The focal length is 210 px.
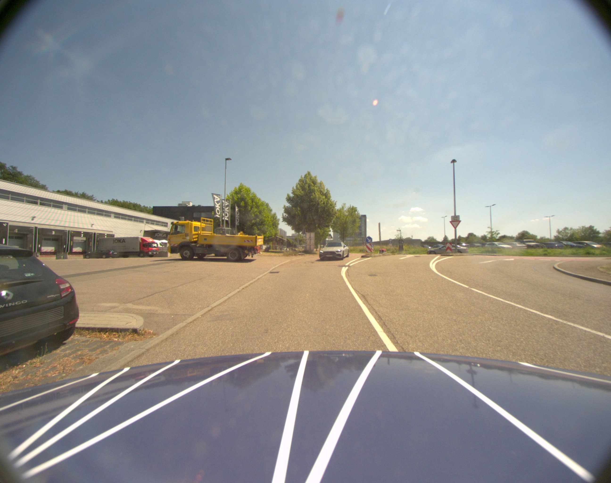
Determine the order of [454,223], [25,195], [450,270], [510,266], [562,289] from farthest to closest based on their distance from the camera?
1. [25,195]
2. [454,223]
3. [510,266]
4. [450,270]
5. [562,289]

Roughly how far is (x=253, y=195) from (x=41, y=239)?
2910 centimetres

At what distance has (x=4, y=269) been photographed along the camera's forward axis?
2.76 meters

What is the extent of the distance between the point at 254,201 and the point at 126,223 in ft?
95.1

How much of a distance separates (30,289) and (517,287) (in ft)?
36.8

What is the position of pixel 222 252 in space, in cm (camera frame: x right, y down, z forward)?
(-587, 61, 1495)

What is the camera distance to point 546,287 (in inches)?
267

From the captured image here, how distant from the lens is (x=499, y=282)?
754 centimetres

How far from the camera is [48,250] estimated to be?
101ft

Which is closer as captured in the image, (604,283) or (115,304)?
(115,304)

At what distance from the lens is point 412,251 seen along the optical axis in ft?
126

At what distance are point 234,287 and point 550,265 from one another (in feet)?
54.6

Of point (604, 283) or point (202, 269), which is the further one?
point (202, 269)

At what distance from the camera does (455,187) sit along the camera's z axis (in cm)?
1832

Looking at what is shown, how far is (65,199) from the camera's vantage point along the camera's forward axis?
32666 mm

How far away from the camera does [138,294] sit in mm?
6522

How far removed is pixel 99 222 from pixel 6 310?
48567 millimetres

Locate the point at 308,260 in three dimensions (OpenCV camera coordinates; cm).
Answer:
(15, 143, 1892)

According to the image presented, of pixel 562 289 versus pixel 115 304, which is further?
pixel 562 289

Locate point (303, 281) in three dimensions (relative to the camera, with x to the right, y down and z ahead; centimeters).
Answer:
(-13, 156, 882)

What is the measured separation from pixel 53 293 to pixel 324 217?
2310 centimetres

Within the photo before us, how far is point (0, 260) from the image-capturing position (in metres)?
2.83

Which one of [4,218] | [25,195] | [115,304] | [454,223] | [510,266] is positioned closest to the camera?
[115,304]
